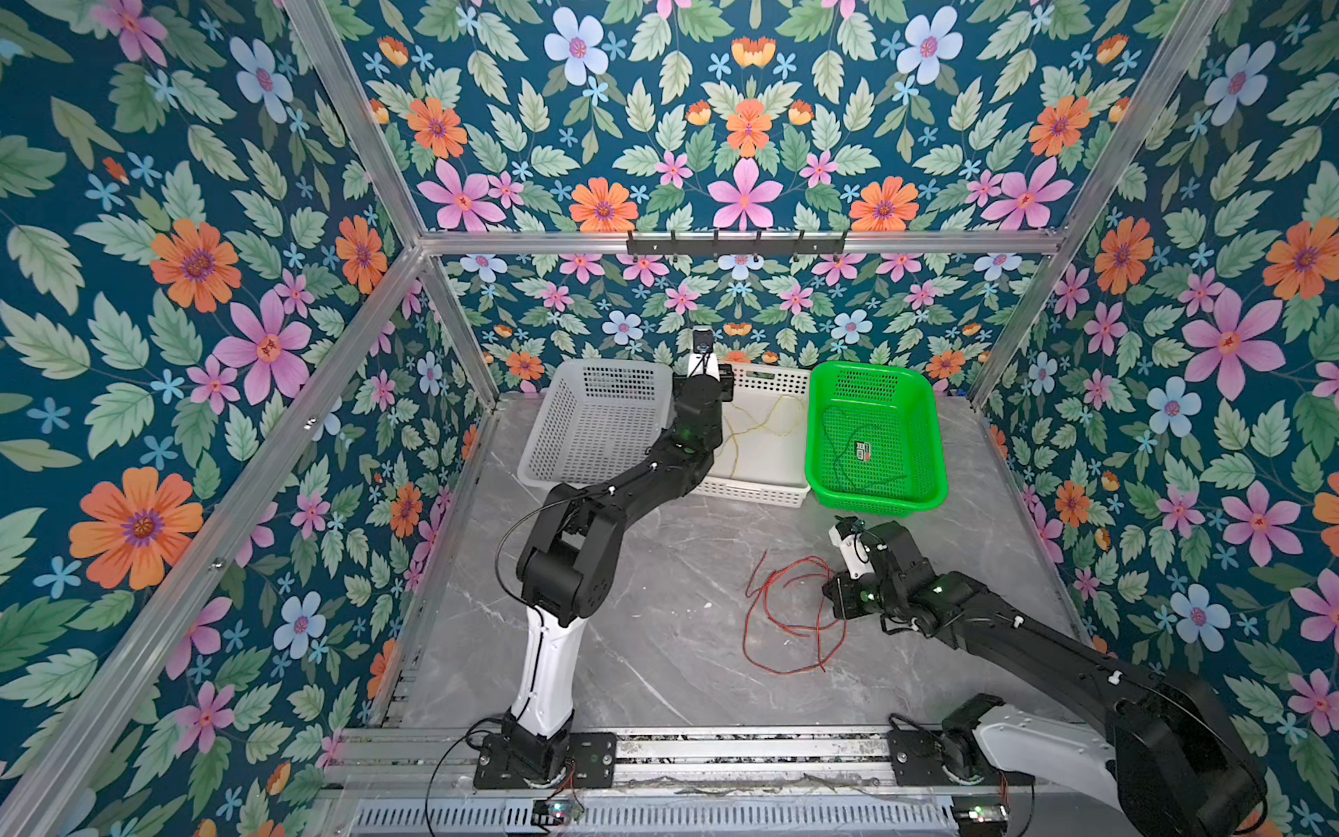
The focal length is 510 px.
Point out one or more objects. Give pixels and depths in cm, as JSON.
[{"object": "green cable", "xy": [838, 460], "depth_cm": 109.4}, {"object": "aluminium base rail", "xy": [359, 762], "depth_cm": 76.7}, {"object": "black hook bar", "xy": [674, 245], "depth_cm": 93.4}]
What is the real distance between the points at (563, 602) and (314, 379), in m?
0.497
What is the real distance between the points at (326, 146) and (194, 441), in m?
0.469
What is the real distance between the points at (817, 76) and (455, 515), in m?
1.030
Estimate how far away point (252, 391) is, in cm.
63.5
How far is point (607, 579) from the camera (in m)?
0.579
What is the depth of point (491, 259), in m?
0.981
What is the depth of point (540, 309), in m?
1.074
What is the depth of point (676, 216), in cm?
92.1
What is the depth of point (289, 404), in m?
0.675
